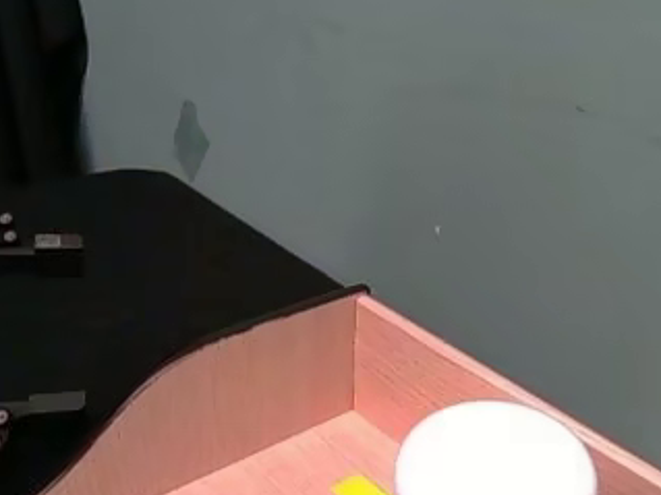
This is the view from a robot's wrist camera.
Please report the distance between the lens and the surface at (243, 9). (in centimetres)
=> Around 65.6 centimetres.
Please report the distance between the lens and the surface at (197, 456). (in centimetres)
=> Around 29.6 centimetres.
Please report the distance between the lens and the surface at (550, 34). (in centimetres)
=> Around 41.7 centimetres.
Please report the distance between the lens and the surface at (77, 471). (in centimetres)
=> Around 26.9 centimetres.
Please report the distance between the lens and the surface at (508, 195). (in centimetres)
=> Around 46.8 centimetres.
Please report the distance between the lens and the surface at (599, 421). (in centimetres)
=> Around 44.9 centimetres.
